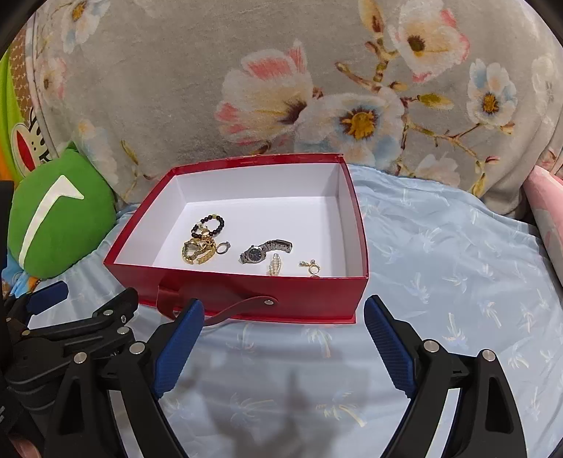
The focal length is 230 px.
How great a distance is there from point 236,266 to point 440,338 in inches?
11.72

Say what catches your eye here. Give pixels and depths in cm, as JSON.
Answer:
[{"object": "blue bedsheet", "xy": [448, 258], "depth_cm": 29.9}]

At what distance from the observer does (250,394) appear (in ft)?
0.594

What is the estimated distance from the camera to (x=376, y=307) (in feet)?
0.315

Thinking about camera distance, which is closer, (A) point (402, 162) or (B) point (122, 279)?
(B) point (122, 279)

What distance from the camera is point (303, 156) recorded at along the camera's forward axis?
378 mm

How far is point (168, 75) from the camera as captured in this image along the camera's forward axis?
11.71 inches

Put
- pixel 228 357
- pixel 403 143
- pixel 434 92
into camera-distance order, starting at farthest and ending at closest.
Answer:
pixel 403 143
pixel 434 92
pixel 228 357

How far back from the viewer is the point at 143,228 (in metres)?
0.325

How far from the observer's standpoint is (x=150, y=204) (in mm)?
347

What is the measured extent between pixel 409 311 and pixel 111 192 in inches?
26.32

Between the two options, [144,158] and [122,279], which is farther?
[144,158]

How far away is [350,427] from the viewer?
144mm

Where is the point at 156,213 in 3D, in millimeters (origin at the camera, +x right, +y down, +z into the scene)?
(-222, -30, 360)

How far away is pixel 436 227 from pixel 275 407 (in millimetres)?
368

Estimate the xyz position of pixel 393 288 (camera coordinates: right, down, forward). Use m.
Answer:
(0.154, 0.080, 0.277)

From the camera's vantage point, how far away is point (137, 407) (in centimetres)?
4.0

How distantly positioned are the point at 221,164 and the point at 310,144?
0.563ft
